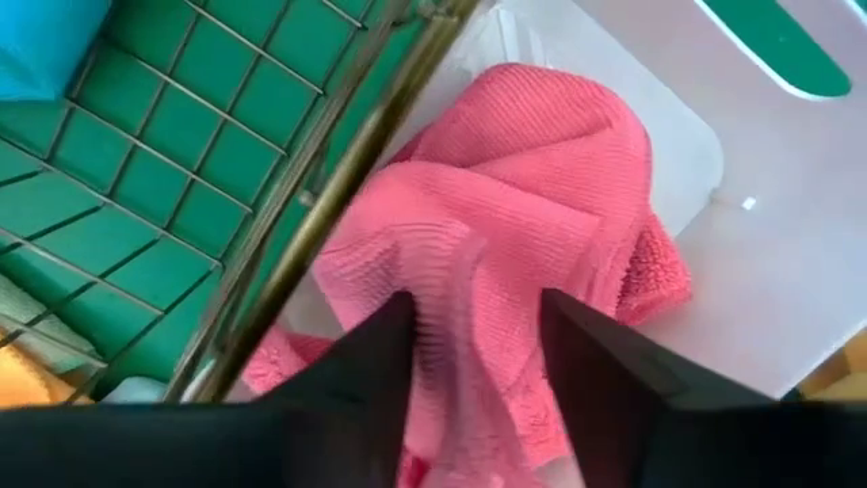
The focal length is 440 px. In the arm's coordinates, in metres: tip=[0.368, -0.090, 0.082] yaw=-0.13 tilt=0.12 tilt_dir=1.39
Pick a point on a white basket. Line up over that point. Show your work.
White basket: pixel (759, 271)
Going straight down, the gripper lands at: (454, 240)
Offset right in the picture: about 0.101 m
Offset up in the picture: about 0.000 m
Picture right, in the arm's axes = (cos(yaw), sin(yaw)) = (cos(-0.13), sin(-0.13)) = (0.992, -0.130)
Picture up, in the arm's axes = (-sin(yaw), cos(yaw)) = (0.130, 0.992)
Move = offset right * picture right + offset up * picture up = 0.101 * (0.992, -0.130) + 0.000 * (0.130, 0.992) = (0.100, -0.013) m
Target = tip + move = (0.368, -0.090) + (0.100, -0.013) = (0.468, -0.103) m
Distance to move = sqrt(0.100^2 + (-0.013)^2) = 0.101 m
Lined up before moving (within 0.02 m)? 0.101 >= 0.02, so no
